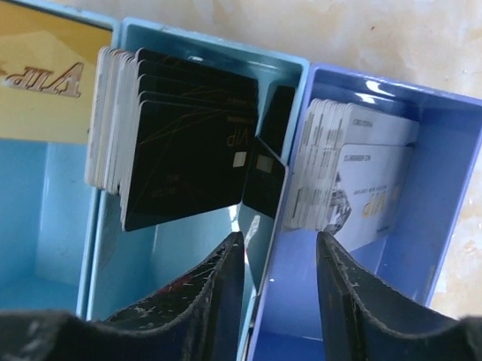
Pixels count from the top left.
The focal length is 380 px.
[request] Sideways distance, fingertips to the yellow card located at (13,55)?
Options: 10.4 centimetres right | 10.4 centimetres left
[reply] 10.4 centimetres left
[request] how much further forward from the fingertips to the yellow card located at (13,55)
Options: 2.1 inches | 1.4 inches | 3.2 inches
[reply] 2.1 inches
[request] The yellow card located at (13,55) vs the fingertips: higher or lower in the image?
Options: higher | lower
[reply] higher
